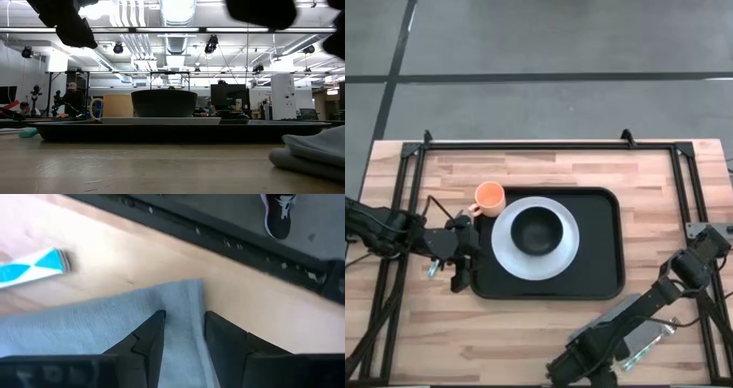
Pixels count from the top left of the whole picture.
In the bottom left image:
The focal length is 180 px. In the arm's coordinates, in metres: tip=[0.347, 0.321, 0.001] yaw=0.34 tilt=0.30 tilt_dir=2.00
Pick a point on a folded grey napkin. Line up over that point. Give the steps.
Folded grey napkin: pixel (108, 320)
Going straight down, the gripper lands at: (188, 319)
Offset right in the picture ≈ -0.050 m
Offset up in the picture ≈ -0.001 m
Picture right, in the arm's axes = (cos(yaw), sin(yaw)) = (cos(0.34), sin(0.34)) = (0.943, 0.333)
Picture up, in the arm's axes = (-sin(yaw), cos(yaw)) = (-0.333, 0.943)
Move = offset right × picture right + offset up × picture up = -0.050 × (0.943, 0.333) + (-0.001) × (-0.333, 0.943) = (-0.047, -0.018) m
New position = tip + move = (0.347, 0.321) + (-0.047, -0.018) = (0.300, 0.303) m
Length of the move = √((-0.047)² + (-0.018)²) = 0.050 m
Already lined up (within 0.02 m)? 0.050 ≥ 0.02, so no
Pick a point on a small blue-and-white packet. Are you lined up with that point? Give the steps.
Small blue-and-white packet: pixel (32, 269)
Going straight down, the gripper lands at: (188, 319)
Offset right in the picture ≈ -0.097 m
Offset up in the picture ≈ 0.030 m
Picture right, in the arm's axes = (cos(yaw), sin(yaw)) = (cos(0.34), sin(0.34)) = (0.943, 0.333)
Picture up, in the arm's axes = (-sin(yaw), cos(yaw)) = (-0.333, 0.943)
Move = offset right × picture right + offset up × picture up = -0.097 × (0.943, 0.333) + 0.030 × (-0.333, 0.943) = (-0.101, -0.004) m
New position = tip + move = (0.347, 0.321) + (-0.101, -0.004) = (0.246, 0.317) m
Length of the move = √((-0.101)² + (-0.004)²) = 0.101 m
Lined up (within 0.02 m)? 0.101 ≥ 0.02, so no
